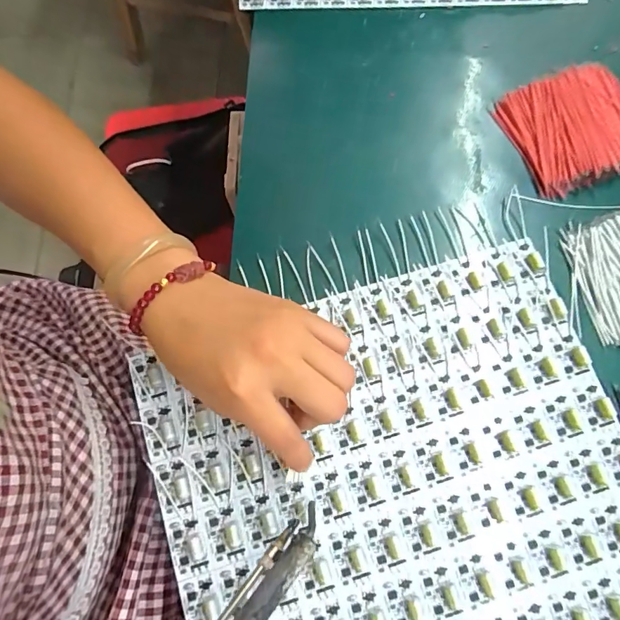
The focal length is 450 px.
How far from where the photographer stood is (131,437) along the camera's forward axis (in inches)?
15.14

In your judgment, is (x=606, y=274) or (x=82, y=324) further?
(x=82, y=324)

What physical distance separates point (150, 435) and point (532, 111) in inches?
13.95

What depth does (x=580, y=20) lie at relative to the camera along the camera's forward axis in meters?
0.373

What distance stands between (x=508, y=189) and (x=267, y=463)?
26.0cm

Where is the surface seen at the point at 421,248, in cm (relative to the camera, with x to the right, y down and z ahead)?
(8.0, -4.3, 32.4)

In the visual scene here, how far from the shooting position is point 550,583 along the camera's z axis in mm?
266

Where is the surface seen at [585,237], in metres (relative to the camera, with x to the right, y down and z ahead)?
(0.192, -0.050, 0.317)

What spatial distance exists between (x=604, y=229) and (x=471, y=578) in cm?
24.5

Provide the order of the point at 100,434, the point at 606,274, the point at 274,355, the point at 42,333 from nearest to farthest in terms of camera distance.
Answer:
1. the point at 274,355
2. the point at 606,274
3. the point at 100,434
4. the point at 42,333

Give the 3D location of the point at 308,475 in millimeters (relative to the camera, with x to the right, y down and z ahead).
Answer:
(-1, 104, 282)

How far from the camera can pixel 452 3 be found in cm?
38.6

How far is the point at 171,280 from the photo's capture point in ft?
0.844

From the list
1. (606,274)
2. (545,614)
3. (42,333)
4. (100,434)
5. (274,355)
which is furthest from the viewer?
(42,333)

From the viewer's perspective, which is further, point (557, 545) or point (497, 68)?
point (497, 68)

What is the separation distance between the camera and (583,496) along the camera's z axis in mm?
279

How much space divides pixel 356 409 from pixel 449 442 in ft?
0.204

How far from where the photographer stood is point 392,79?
358 millimetres

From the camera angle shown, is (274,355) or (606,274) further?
(606,274)

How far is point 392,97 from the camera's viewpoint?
0.354 m

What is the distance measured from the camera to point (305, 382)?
235 millimetres

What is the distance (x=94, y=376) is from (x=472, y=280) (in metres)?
0.325

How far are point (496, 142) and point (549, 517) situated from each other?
0.866 feet
